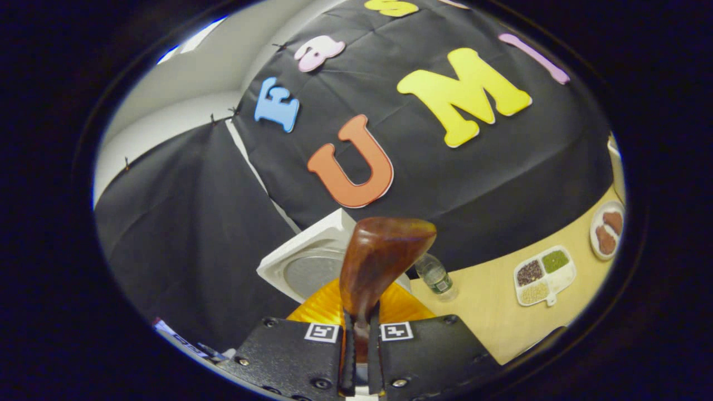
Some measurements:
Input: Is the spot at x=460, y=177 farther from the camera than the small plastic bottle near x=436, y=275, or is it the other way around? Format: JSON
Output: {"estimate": "spot at x=460, y=177"}
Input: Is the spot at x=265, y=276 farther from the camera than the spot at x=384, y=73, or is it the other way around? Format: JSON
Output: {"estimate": "spot at x=384, y=73"}
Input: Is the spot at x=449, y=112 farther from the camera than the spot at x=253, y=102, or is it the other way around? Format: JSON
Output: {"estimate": "spot at x=253, y=102"}
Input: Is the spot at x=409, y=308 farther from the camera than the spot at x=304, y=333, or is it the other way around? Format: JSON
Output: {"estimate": "spot at x=409, y=308"}
